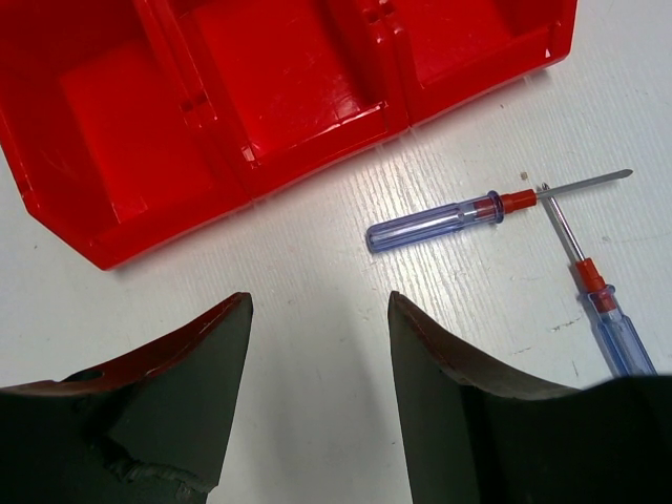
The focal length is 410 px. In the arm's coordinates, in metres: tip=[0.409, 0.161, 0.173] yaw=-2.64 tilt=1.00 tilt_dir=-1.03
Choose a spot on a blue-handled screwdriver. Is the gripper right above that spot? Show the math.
Blue-handled screwdriver: at (626, 356)
Where the gripper would land: (339, 303)
Gap right in the picture ~ 0.198 m
Gap up in the picture ~ -0.034 m
Picture right, in the arm's axes = (cos(yaw), sin(yaw)) = (cos(-2.64), sin(-2.64)) = (-0.877, -0.481)
Picture up, in the arm's axes = (-sin(yaw), cos(yaw)) = (0.481, -0.877)
Move = gap right * picture right + gap up * picture up = 0.198 * (-0.877, -0.481) + (-0.034) * (0.481, -0.877) = (-0.190, -0.065) m
Goal = tip + move = (0.409, 0.161) + (-0.190, -0.065) = (0.219, 0.096) m
Length of the move = sqrt((-0.190)**2 + (-0.065)**2) = 0.201 m
Lined up (within 0.02 m)? 0.201 >= 0.02, so no
